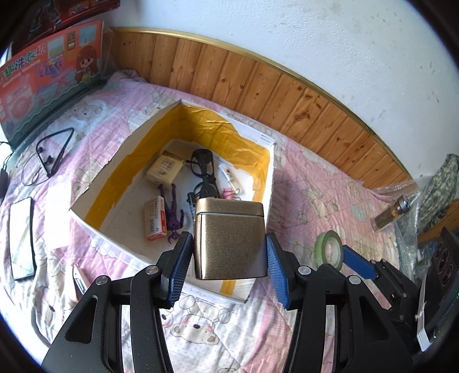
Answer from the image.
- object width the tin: 47 mm
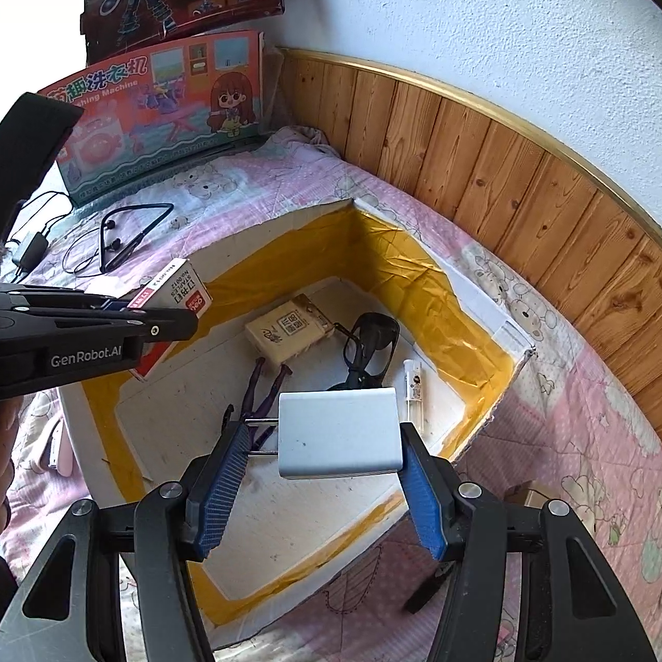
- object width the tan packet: 70 mm
